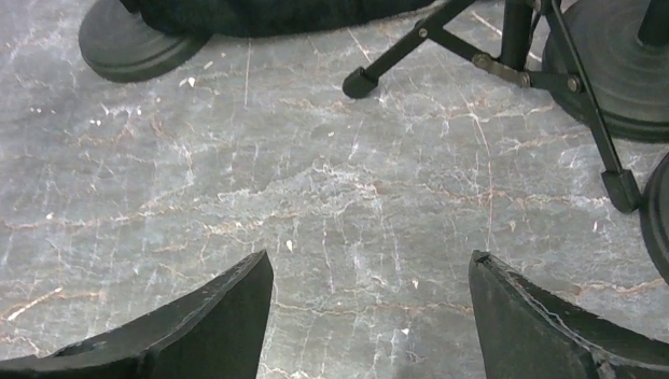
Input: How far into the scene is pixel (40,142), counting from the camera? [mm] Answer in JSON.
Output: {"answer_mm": 353}
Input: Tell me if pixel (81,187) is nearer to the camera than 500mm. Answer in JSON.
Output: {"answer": true}
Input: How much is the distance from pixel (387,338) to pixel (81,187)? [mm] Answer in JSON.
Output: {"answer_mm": 228}
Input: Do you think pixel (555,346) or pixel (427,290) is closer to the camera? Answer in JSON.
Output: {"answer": "pixel (555,346)"}
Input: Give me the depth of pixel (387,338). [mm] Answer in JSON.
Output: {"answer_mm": 218}
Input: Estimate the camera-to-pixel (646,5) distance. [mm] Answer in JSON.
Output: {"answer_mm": 251}
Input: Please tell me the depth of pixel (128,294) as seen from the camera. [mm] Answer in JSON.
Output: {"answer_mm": 269}
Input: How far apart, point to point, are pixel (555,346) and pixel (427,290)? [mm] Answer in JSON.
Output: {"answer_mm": 150}
